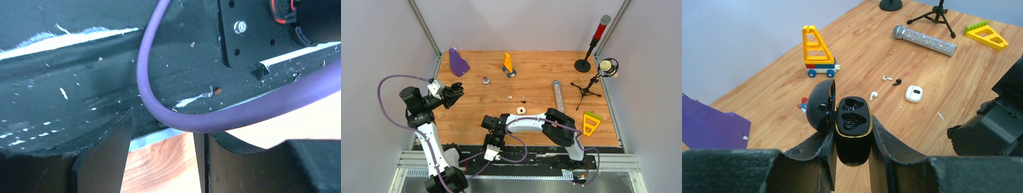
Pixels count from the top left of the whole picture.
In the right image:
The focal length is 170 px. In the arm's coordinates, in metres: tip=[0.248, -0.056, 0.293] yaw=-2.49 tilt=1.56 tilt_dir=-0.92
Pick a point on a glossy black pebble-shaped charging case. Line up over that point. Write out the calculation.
Glossy black pebble-shaped charging case: pixel (853, 138)
Spot straight below the gripper: (854, 118)
Error right in the image ≈ 0.005 m
Error up in the image ≈ -0.038 m
Image right, in the arm's axes = (cos(yaw), sin(yaw)) = (cos(-2.49), sin(-2.49)) = (-0.795, -0.606)
Image up, in the arm's axes = (-sin(yaw), cos(yaw)) = (0.606, -0.795)
Move = error right × image right + error up × image up = 0.005 × (-0.795, -0.606) + (-0.038) × (0.606, -0.795) = (-0.027, 0.027) m
Goal = tip + move = (0.248, -0.056) + (-0.027, 0.027) = (0.221, -0.029) m
Distance to move = √((-0.027)² + 0.027²) = 0.038 m
Already lined up (within 0.02 m)? 0.038 ≥ 0.02, so no
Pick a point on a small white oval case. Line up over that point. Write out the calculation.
Small white oval case: pixel (913, 93)
Spot straight below the gripper: (854, 118)
Error right in the image ≈ 0.132 m
Error up in the image ≈ 0.231 m
Image right, in the arm's axes = (cos(yaw), sin(yaw)) = (cos(-2.49), sin(-2.49)) = (-0.795, -0.606)
Image up, in the arm's axes = (-sin(yaw), cos(yaw)) = (0.606, -0.795)
Move = error right × image right + error up × image up = 0.132 × (-0.795, -0.606) + 0.231 × (0.606, -0.795) = (0.035, -0.264) m
Goal = tip + move = (0.248, -0.056) + (0.035, -0.264) = (0.283, -0.320) m
Distance to move = √(0.035² + (-0.264)²) = 0.266 m
Already lined up (within 0.02 m)? 0.266 ≥ 0.02, so no
